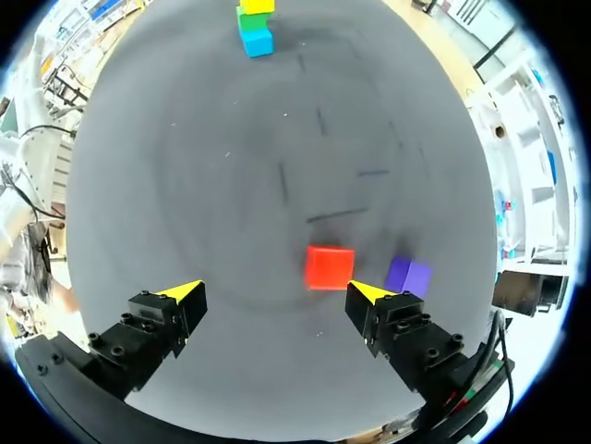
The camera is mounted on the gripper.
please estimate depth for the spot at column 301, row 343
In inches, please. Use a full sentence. Seen from the camera, the spot at column 301, row 343 lies at a depth of 6.0 in.
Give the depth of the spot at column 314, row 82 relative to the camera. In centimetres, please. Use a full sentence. The spot at column 314, row 82 has a depth from the camera of 17.3 cm.
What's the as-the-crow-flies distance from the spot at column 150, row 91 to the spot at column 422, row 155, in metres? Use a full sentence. The Euclidean distance from the spot at column 150, row 91 to the spot at column 422, row 155 measures 0.344 m.
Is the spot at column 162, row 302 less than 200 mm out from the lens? Yes.
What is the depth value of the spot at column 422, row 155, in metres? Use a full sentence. The spot at column 422, row 155 is at a depth of 0.169 m.
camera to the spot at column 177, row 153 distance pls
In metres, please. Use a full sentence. From the lens, the spot at column 177, row 153 is about 0.166 m away.
